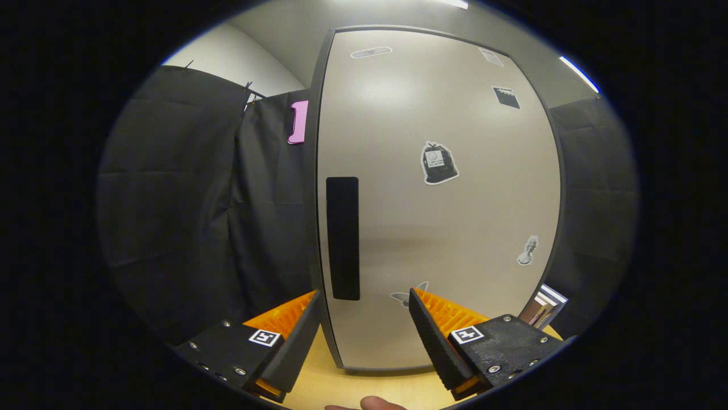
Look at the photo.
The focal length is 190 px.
Q1. Let me know the depth of the long black vertical recessed handle.
A1. 7.8 inches

Q2. To grasp the long black vertical recessed handle, what opening width is needed?
A2. 1.4 inches

Q3. Give me the depth of the black-bag sticker.
A3. 7.3 inches

Q4. Length of the straight line joining the long black vertical recessed handle seen at (343,238) and the black-bag sticker seen at (438,164)?
A4. 5.4 inches

